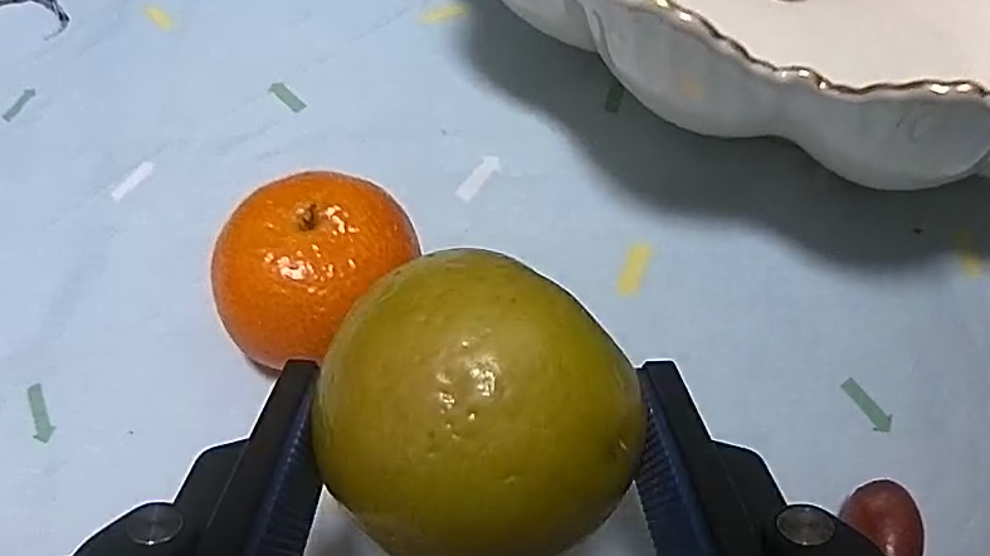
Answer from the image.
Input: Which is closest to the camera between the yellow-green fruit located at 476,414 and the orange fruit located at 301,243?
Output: yellow-green fruit
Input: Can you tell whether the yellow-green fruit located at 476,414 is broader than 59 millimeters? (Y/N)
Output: N
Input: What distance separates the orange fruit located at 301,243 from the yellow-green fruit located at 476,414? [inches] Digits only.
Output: 2.8
